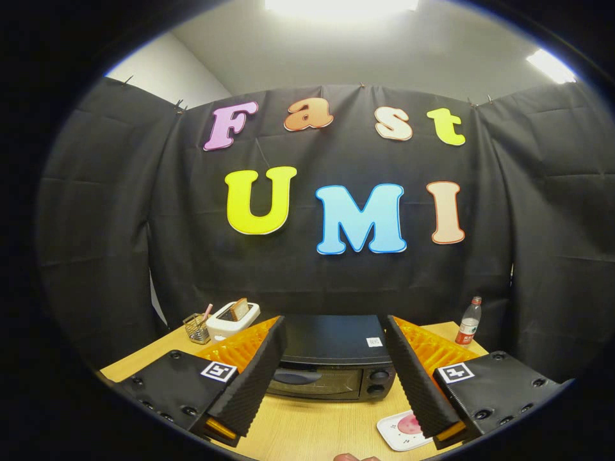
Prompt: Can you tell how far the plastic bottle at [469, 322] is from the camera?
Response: 0.404 meters

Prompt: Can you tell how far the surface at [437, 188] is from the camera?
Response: 0.710 meters

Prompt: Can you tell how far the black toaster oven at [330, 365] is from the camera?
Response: 0.283 meters

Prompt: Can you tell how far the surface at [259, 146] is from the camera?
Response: 0.834 meters

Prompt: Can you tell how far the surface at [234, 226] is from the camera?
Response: 0.822 meters

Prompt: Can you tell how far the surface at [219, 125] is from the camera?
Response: 0.874 meters

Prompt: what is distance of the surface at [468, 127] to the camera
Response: 0.684 meters

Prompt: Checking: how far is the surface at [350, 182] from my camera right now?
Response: 0.770 meters

